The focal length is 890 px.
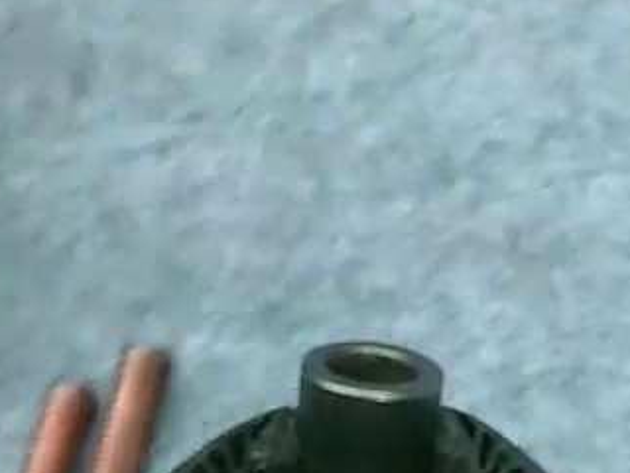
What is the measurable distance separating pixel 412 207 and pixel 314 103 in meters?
0.03

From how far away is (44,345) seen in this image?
0.588 feet

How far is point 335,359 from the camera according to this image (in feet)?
0.38

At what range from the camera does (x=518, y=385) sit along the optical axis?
148 millimetres

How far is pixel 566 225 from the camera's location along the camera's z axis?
14.9 cm

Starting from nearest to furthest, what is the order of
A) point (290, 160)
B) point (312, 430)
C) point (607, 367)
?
point (312, 430)
point (607, 367)
point (290, 160)

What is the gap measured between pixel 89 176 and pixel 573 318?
98mm

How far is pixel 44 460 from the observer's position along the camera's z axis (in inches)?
6.62

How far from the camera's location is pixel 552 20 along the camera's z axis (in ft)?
0.51

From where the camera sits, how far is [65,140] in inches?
7.24

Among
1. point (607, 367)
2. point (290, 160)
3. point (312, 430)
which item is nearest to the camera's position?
point (312, 430)

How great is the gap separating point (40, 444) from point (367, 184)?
7.7 cm

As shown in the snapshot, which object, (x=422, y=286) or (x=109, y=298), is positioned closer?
(x=422, y=286)

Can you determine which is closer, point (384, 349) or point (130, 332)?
point (384, 349)

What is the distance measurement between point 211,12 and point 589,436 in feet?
0.35

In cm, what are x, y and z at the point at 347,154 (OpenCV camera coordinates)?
(0.6, -1.5, 16.4)

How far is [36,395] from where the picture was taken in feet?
0.58

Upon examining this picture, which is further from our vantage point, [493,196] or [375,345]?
[493,196]

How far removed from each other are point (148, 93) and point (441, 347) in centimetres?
7.7

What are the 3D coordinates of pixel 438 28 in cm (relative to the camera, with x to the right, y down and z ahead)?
(2.2, -3.8, 16.1)

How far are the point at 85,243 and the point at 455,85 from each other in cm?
7.8

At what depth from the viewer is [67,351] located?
0.582 ft

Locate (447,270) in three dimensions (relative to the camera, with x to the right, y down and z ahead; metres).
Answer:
(0.023, 0.006, 0.154)
